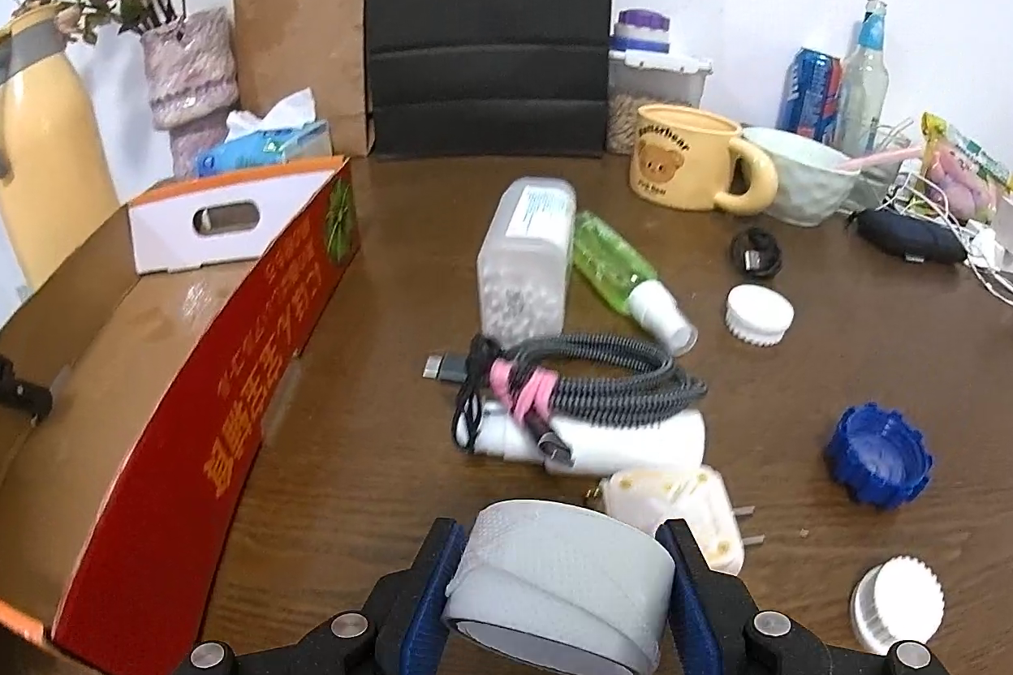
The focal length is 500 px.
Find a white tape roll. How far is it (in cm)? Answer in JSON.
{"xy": [566, 590], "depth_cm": 8.4}
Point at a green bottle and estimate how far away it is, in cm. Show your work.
Pixel: (606, 260)
Edges: (610, 306), (651, 264)
Span in pixels = √((651 − 610)² + (306 − 264)²) = 59 px
True span ≈ 3.3 cm
Depth = focal length × true span / span in pixels = 500 × 3.3 / 59 = 28.0 cm
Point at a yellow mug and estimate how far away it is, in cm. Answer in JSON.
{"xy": [687, 150], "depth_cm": 35.8}
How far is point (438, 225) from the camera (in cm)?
35.6
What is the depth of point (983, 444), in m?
0.219
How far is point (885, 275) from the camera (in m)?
0.350
